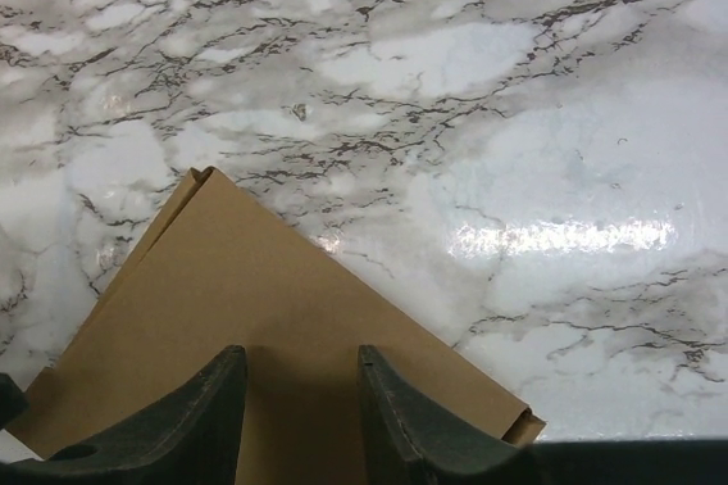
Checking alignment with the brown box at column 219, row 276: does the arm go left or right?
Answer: left
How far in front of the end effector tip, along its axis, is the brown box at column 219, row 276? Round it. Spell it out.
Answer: two centimetres
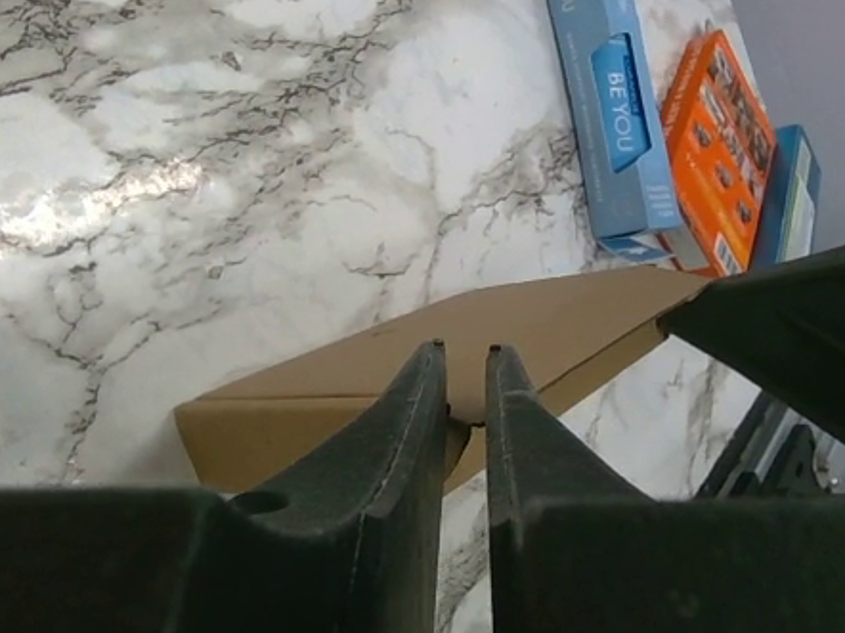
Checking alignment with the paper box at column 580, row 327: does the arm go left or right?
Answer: right
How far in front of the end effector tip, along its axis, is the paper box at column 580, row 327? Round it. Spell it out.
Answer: four centimetres
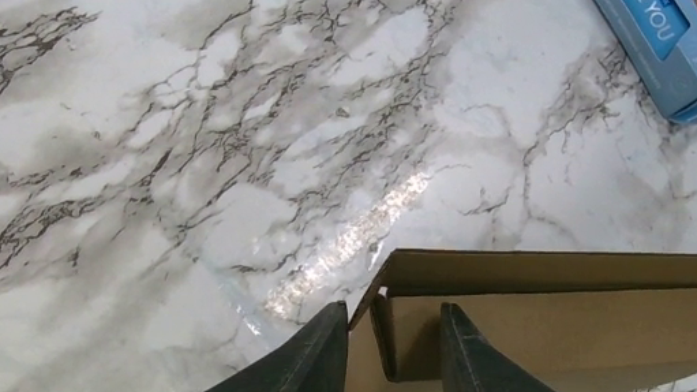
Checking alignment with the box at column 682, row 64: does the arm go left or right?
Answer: right
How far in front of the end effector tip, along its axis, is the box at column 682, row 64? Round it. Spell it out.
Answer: twenty centimetres
